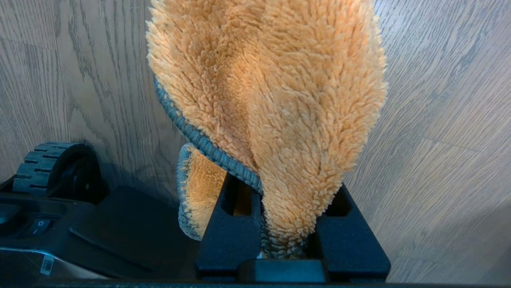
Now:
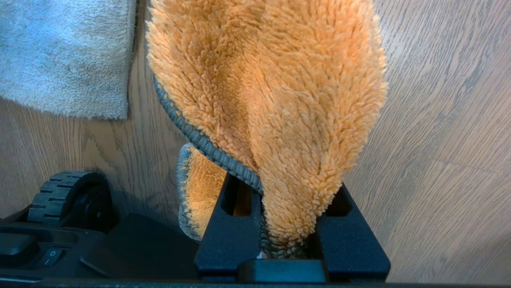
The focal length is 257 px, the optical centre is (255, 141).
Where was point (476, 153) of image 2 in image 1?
[464, 132]
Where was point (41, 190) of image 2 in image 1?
[26, 160]
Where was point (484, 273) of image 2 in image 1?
[459, 245]
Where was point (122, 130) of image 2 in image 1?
[109, 100]
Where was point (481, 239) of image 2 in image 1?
[460, 214]
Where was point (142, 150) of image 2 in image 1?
[131, 121]
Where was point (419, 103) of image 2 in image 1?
[413, 81]
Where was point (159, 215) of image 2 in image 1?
[150, 188]
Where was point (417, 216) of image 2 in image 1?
[403, 192]
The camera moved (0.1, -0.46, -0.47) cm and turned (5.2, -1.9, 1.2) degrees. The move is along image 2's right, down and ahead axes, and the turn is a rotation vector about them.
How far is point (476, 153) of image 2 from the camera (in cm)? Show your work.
Match in image 1: (464, 132)
Lens distortion: too large to triangulate
Estimated depth ~ 44.8 cm
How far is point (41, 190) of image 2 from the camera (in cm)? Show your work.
Match in image 1: (26, 160)
Lens distortion: small
Corrected for the turn = (26, 160) rotated by (-5.2, 1.9, -1.2) degrees = (39, 187)
Disparity in y = 187 - 190 = -3 px, too small to triangulate
Estimated depth ~ 40.3 cm
